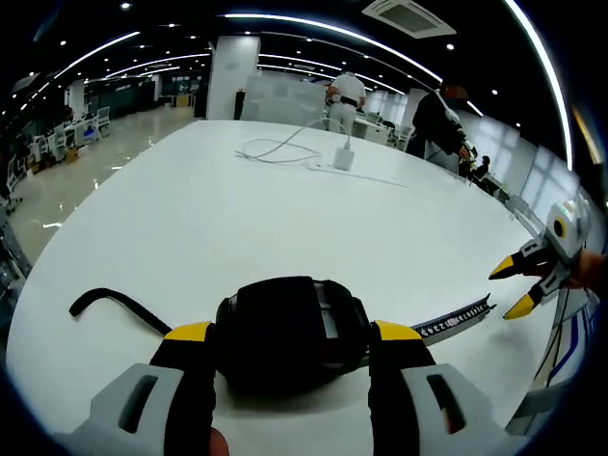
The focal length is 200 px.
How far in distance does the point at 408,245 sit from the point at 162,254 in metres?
0.33

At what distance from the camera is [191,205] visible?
256 millimetres

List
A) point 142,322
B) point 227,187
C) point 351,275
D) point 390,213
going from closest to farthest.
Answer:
point 142,322 → point 351,275 → point 227,187 → point 390,213

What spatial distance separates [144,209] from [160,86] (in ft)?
19.17

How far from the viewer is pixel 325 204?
0.33 m

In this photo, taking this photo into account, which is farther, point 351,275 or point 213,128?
point 213,128

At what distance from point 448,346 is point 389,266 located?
12.7cm

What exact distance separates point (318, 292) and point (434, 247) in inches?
11.90

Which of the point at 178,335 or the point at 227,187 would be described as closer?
the point at 178,335

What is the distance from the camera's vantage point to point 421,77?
3.64m

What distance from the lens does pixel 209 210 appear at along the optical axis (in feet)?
0.84

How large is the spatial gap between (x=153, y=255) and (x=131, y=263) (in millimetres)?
29

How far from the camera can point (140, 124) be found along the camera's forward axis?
2735 mm

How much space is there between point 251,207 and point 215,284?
0.14 m

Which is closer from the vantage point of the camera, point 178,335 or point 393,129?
point 178,335

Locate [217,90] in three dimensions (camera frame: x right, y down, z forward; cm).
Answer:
(-178.1, -288.2, 326.6)

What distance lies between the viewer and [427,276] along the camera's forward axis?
0.23 meters

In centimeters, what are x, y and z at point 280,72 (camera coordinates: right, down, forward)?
(-67.1, -474.5, 490.2)

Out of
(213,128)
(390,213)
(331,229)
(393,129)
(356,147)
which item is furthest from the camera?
(393,129)

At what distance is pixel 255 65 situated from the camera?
3250 mm

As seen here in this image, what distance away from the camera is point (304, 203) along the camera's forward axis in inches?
12.40

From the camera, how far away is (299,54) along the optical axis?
4244mm

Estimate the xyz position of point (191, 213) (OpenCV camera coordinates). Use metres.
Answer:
(-0.150, -0.020, 0.243)
